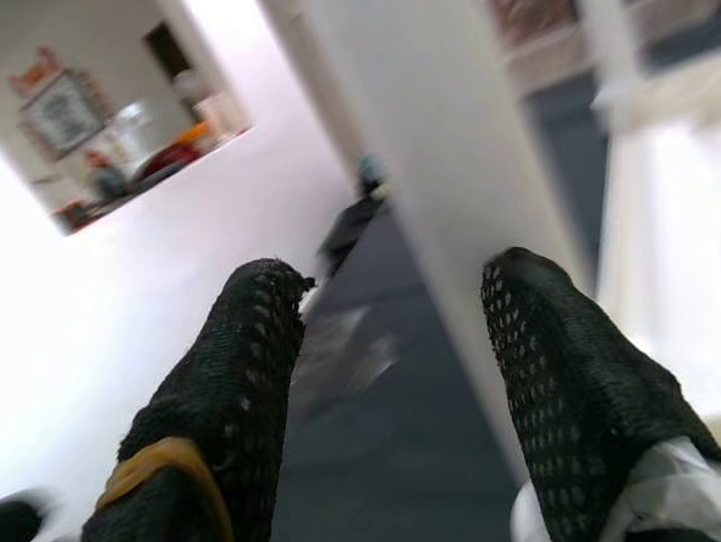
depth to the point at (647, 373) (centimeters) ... 6.2
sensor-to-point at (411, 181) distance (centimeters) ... 10.2
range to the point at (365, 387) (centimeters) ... 33.3
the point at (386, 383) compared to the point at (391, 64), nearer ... point at (391, 64)
